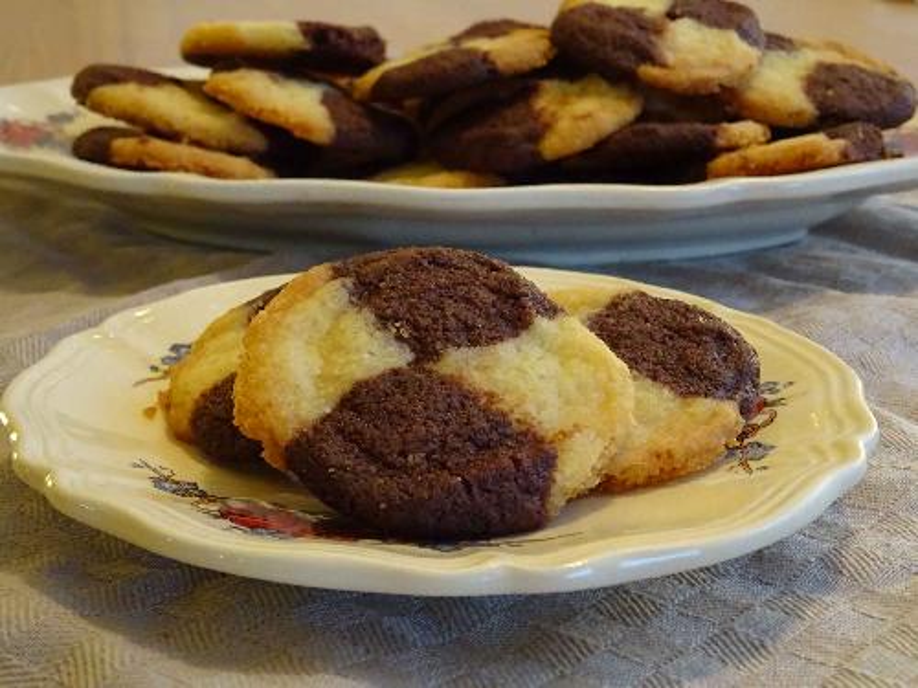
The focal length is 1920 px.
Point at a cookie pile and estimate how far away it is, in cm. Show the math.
Location: (461, 391)
Opposite edges: (169, 386), (753, 397)
Size in pixels = sqrt((753 - 169)^2 + (397 - 386)^2) = 584 px
Physical size ≈ 10.5 cm
Distance from the camera = focal length * physical size / size in pixels = 1920 * 10.5 / 584 = 34.5 cm
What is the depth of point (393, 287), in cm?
35.4
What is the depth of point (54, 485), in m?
0.326
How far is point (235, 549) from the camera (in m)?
0.306
